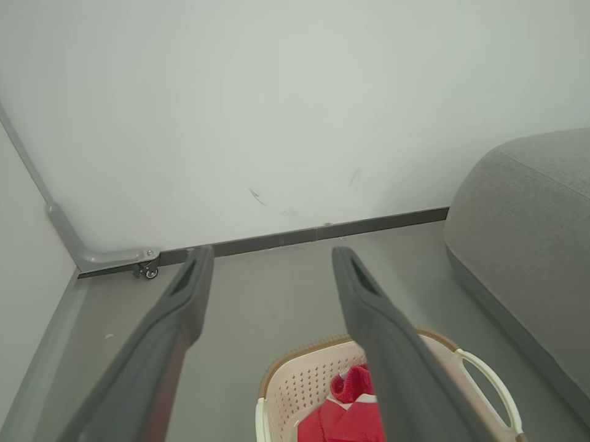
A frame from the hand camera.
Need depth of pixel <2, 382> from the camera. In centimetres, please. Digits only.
43.0
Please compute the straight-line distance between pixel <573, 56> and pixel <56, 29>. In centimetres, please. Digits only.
114.7
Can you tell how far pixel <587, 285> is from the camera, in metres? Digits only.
0.391
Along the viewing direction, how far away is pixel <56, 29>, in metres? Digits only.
0.524
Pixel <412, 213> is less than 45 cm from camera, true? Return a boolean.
False
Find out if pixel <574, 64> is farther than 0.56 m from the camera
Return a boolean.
True
